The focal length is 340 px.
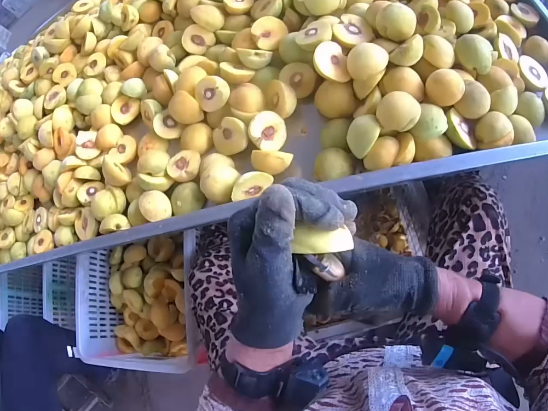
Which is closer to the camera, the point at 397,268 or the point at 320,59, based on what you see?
the point at 397,268

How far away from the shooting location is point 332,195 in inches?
10.23

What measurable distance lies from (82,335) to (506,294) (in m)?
0.853

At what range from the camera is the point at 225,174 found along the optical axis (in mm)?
509

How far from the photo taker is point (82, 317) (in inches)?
27.84

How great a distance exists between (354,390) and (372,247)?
0.155 metres

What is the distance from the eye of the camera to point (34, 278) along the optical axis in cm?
105.5

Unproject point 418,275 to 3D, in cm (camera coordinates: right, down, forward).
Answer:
(13.0, 6.0, 27.7)

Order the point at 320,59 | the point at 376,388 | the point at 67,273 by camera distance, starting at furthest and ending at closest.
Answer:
the point at 67,273 → the point at 320,59 → the point at 376,388

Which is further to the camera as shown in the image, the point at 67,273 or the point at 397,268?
the point at 67,273

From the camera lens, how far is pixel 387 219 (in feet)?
2.668

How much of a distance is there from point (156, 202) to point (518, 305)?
518 mm

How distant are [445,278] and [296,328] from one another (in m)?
0.146

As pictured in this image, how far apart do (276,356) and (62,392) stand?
128.6cm

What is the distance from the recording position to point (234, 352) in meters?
0.284

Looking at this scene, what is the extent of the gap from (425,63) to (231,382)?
0.492 meters

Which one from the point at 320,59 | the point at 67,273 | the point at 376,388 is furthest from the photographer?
the point at 67,273

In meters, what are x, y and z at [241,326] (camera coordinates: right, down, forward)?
(-0.027, 0.102, 0.270)

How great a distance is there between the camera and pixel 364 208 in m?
0.862

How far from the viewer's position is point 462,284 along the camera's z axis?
269 millimetres

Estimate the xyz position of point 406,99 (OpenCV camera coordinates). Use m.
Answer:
(0.179, -0.145, 0.413)

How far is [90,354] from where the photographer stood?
68.9cm
